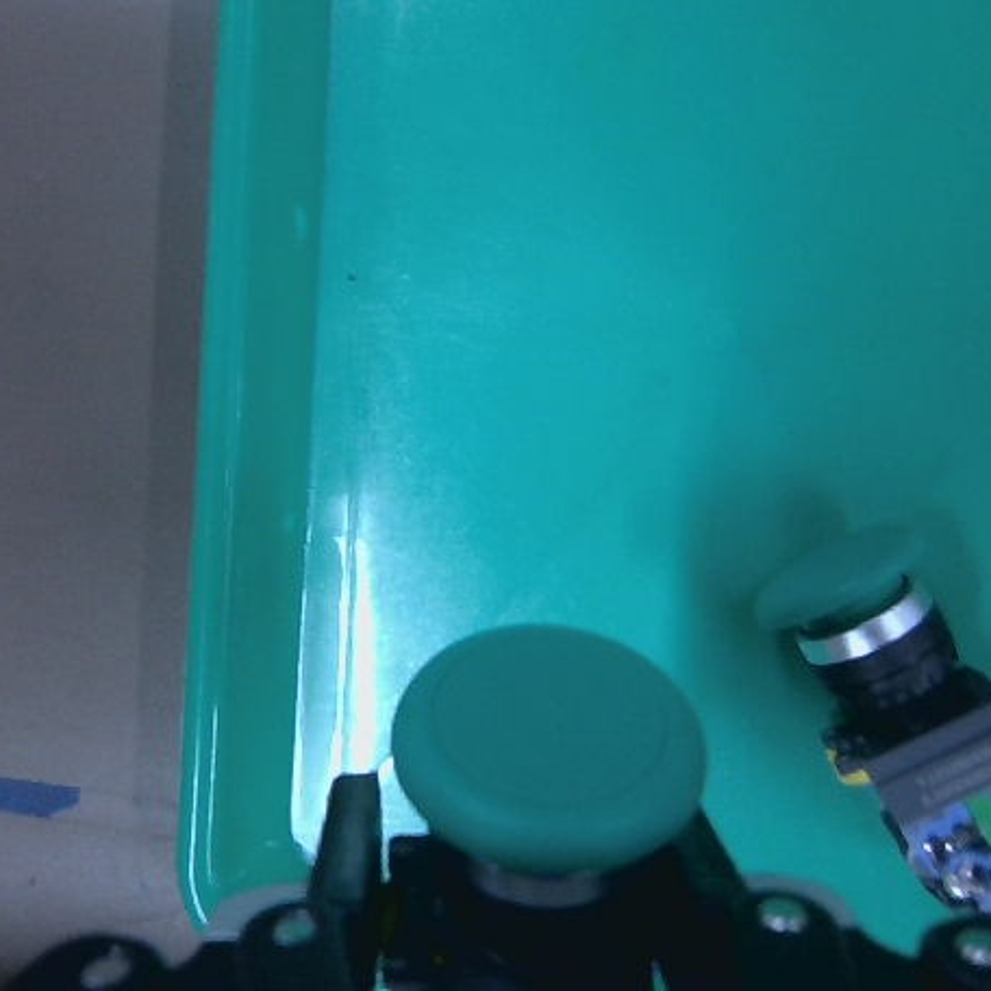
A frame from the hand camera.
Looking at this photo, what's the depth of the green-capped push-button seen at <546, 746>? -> 13.2 cm
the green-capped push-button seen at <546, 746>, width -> 4.1 cm
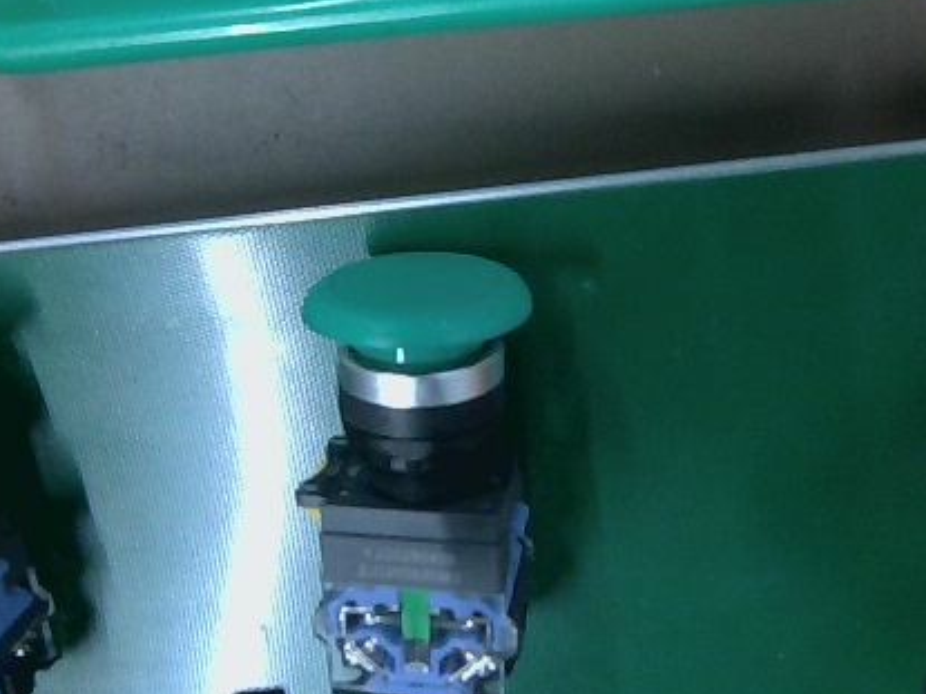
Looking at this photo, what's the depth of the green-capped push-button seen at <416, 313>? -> 16.7 cm
